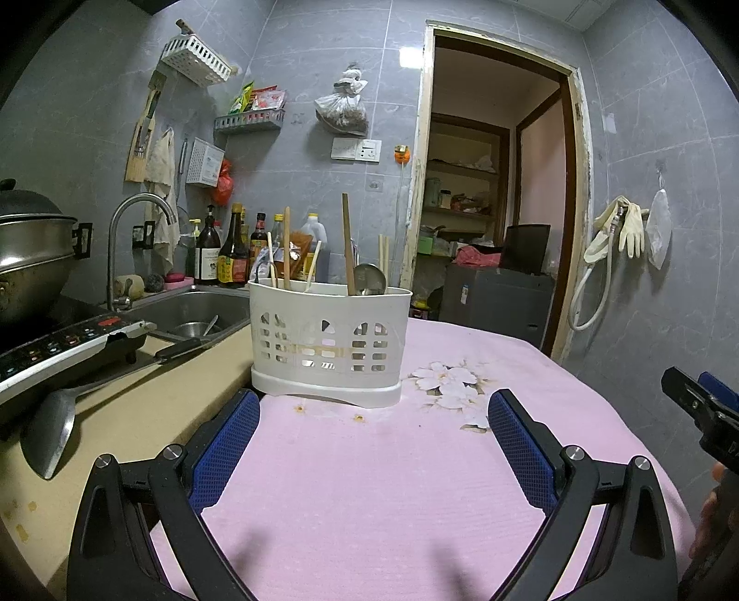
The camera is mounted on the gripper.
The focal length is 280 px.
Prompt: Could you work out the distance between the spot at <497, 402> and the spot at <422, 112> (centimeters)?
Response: Approx. 108 cm

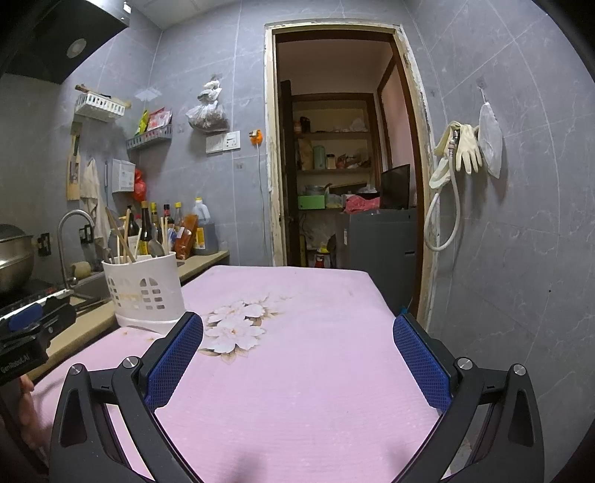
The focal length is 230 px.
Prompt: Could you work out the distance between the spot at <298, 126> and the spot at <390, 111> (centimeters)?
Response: Approx. 92 cm

